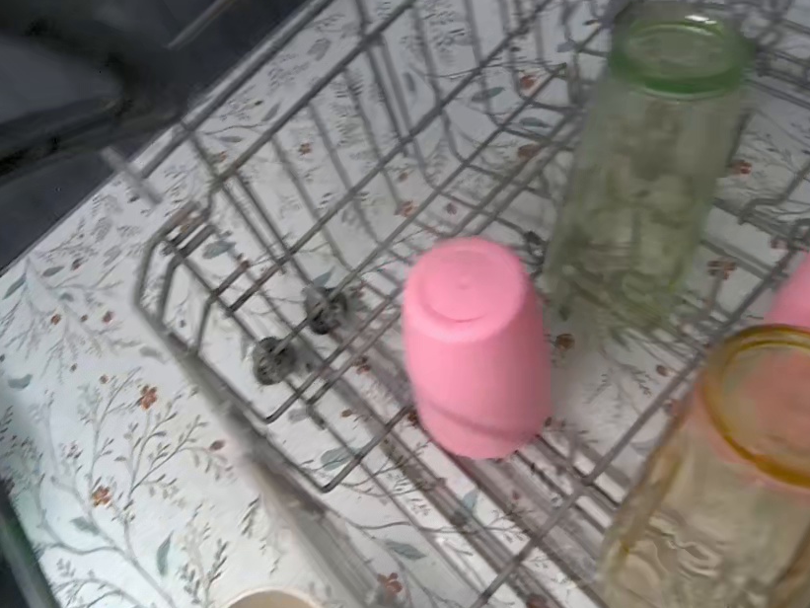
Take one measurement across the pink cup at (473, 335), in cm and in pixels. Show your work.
Real size ≈ 11.7 cm
Opposite edges: (462, 238), (489, 458)
Apparent size = √((489 - 462)² + (458 - 238)²) = 222 px
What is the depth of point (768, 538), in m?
0.223
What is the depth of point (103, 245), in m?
0.630
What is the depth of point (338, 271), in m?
0.529
